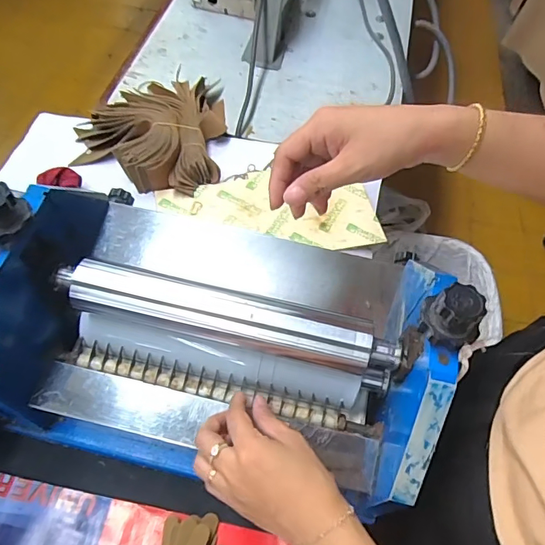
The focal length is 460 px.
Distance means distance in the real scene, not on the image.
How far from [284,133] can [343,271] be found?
15.36 inches

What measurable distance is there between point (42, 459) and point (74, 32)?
2163mm

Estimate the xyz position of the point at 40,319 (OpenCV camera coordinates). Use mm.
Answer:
(-222, 45, 440)

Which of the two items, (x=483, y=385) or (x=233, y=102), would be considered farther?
(x=233, y=102)

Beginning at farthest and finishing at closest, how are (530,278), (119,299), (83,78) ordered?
(83,78) > (530,278) > (119,299)

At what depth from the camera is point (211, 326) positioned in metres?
0.396

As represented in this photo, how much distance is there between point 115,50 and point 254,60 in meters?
1.453

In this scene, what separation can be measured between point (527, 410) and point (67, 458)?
1.454ft

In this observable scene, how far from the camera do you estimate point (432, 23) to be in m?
1.083

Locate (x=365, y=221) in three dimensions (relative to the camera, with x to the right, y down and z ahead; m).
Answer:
(0.138, -0.075, 0.677)

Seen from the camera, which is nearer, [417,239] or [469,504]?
[469,504]

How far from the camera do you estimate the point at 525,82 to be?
77.99 inches

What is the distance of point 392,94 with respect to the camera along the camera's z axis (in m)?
0.844

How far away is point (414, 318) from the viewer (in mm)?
406

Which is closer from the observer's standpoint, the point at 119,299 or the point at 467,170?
the point at 467,170

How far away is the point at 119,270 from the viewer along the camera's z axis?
411 mm

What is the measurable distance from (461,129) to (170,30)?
75.7 centimetres

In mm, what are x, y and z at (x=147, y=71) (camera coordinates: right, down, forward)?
(-227, -367, 837)

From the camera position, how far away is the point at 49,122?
0.764 m

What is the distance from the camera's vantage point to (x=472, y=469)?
0.383 m

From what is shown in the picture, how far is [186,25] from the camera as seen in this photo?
913mm

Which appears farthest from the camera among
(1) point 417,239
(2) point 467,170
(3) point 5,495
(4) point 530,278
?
(4) point 530,278

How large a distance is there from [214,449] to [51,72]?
2.159 m
